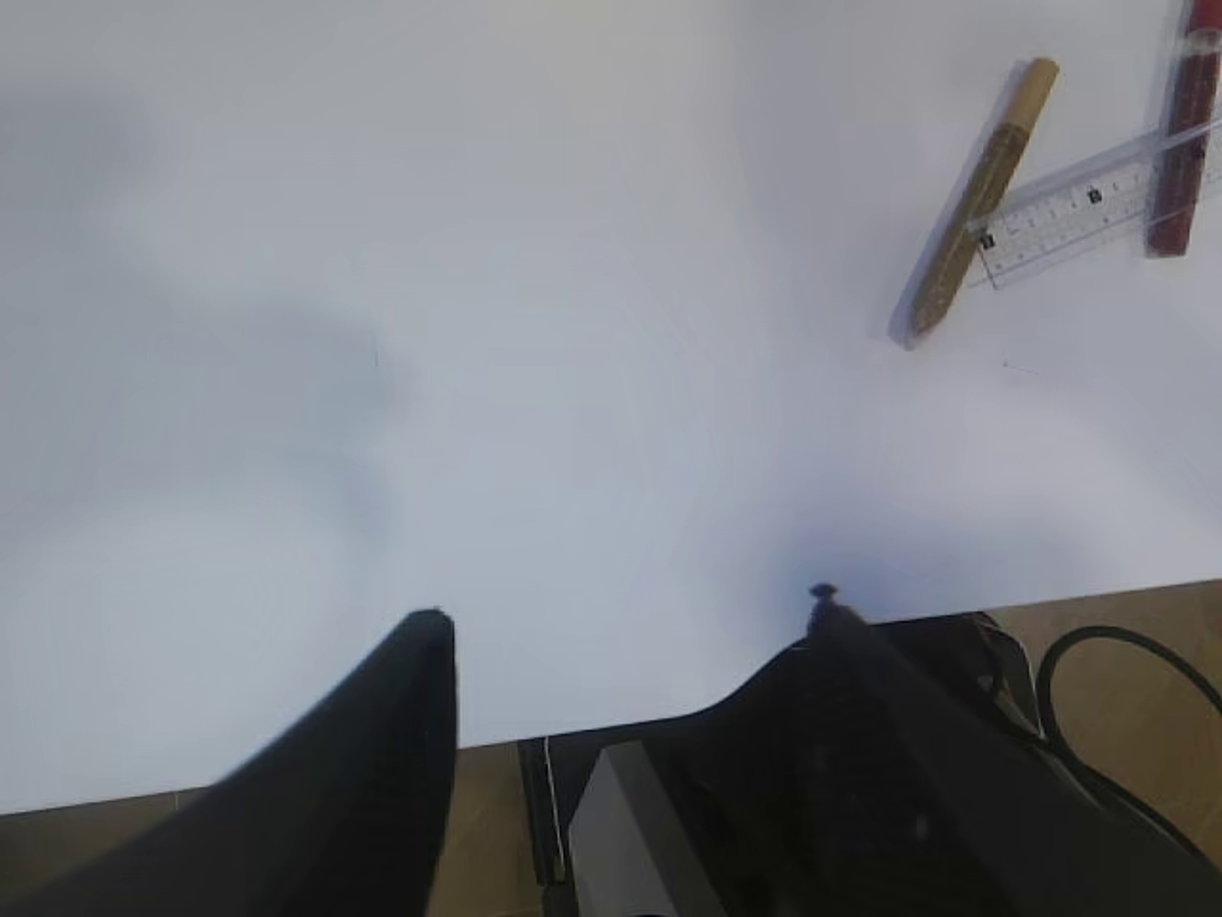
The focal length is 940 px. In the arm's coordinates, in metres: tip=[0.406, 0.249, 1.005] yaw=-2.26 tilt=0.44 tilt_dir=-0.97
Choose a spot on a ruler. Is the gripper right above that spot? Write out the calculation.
Ruler: pixel (1096, 201)
Where the gripper would land: (538, 545)
Offset right in the picture ≈ 0.230 m
Offset up in the picture ≈ 0.143 m
Picture right, in the arm's axes = (cos(yaw), sin(yaw)) = (cos(-2.26), sin(-2.26)) = (-0.636, -0.772)
Picture up, in the arm's axes = (-sin(yaw), cos(yaw)) = (0.772, -0.636)
Move = offset right × picture right + offset up × picture up = 0.230 × (-0.636, -0.772) + 0.143 × (0.772, -0.636) = (-0.036, -0.269) m
Goal = tip + move = (0.406, 0.249) + (-0.036, -0.269) = (0.370, -0.020) m
Length of the move = √((-0.036)² + (-0.269)²) = 0.271 m
Lined up (within 0.02 m)? 0.271 ≥ 0.02, so no
